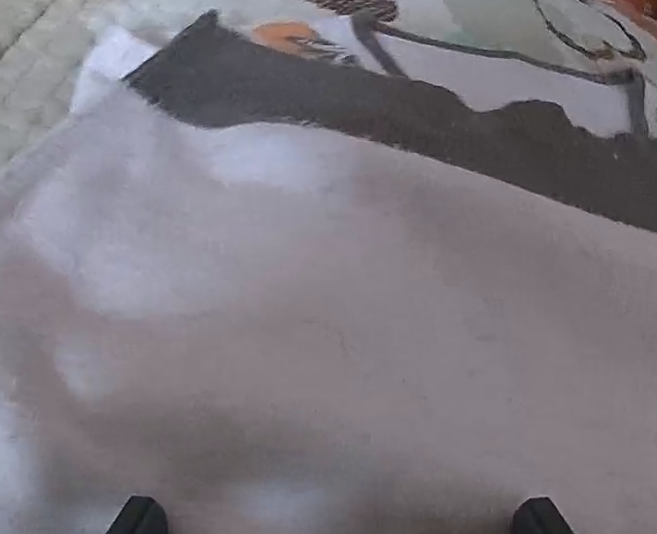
> What's the z-distance of point [316, 297] from the camera?
Approximately 16.0 centimetres
> What's the z-distance of the folded white garment seen at [350, 326] from the camera?
Approximately 15.5 centimetres
> What's the z-distance of point [213, 439] from the camera?
Approximately 12.8 centimetres
> What's the z-distance of point [55, 374] from the camera?
Approximately 12.8 centimetres
> What's the z-distance of point [159, 265] from the camera?
Approximately 16.0 centimetres
